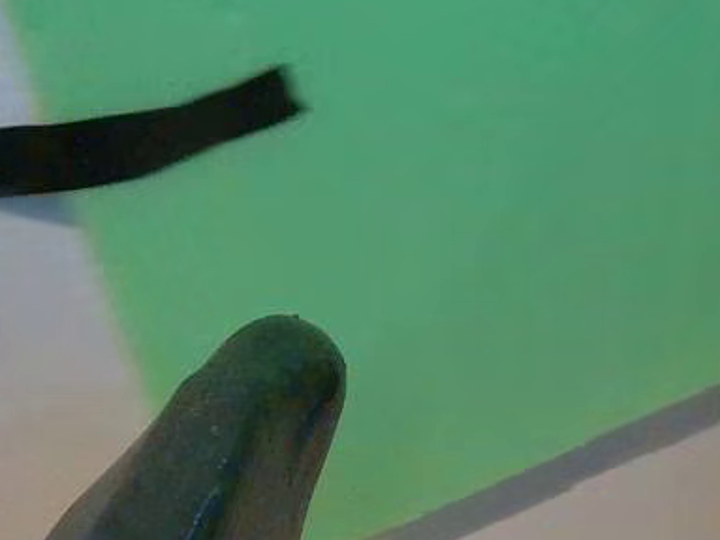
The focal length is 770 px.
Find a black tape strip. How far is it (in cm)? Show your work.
Pixel: (72, 147)
Endpoints: (75, 121), (89, 189)
Size in pixels = sqrt((89 - 75)**2 + (189 - 121)**2) = 69 px
Actual size ~ 1.5 cm
Distance = focal length * actual size / size in pixels = 770 * 1.5 / 69 = 16.7 cm
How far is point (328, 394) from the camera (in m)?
0.10
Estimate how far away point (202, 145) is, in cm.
18.2
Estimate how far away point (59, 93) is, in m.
0.16
